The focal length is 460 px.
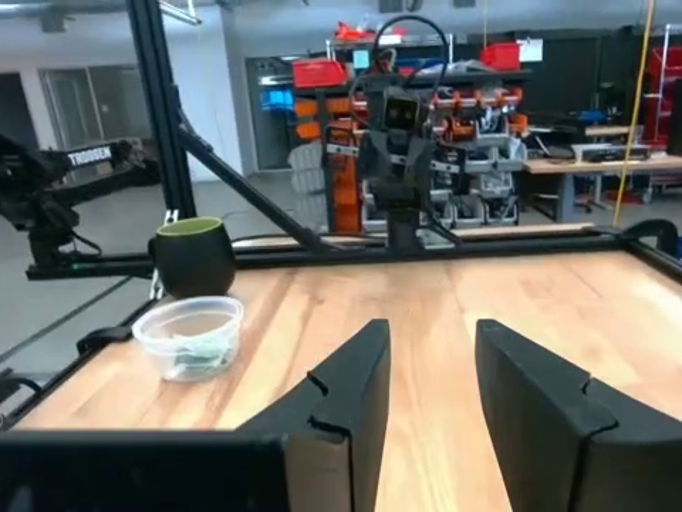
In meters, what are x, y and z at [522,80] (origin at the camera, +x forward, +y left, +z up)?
(2.130, -0.870, 0.843)

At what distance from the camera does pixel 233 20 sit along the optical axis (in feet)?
17.01

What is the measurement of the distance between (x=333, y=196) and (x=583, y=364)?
2349 mm

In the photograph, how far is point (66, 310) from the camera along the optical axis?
9.853 feet

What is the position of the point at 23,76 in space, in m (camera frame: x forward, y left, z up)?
(5.090, 3.276, 1.866)

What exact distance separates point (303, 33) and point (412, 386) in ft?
17.68

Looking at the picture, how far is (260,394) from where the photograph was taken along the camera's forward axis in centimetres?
43.4

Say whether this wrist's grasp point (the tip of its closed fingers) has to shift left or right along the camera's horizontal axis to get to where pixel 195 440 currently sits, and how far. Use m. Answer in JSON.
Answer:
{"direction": "left", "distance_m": 0.032}

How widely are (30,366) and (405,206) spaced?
2.27 meters

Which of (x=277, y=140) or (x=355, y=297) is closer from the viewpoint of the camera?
(x=355, y=297)

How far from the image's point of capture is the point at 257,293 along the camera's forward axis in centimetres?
67.8

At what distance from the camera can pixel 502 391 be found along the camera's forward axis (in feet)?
0.28

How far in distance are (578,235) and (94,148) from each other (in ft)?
2.81

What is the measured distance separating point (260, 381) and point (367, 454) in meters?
0.40

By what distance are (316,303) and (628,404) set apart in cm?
56.8

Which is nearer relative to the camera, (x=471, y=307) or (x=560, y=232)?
(x=471, y=307)

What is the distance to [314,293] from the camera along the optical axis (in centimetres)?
65.7

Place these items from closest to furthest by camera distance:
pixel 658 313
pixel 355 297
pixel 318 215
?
pixel 658 313 < pixel 355 297 < pixel 318 215

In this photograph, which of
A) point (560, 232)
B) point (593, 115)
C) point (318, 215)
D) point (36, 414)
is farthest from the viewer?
point (593, 115)

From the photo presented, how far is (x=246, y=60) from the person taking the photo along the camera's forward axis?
17.270ft

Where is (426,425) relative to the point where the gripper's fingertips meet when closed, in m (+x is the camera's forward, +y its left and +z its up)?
(0.256, -0.048, -0.117)

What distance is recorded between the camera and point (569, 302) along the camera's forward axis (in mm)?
552

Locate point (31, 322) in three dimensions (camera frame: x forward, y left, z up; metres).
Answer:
(2.875, 1.809, -0.390)

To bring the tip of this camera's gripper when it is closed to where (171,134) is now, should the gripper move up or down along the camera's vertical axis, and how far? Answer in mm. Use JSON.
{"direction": "up", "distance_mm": 204}

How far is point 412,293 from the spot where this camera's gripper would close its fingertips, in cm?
52.3

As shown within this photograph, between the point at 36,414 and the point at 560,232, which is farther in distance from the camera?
the point at 560,232

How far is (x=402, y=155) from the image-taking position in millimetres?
582
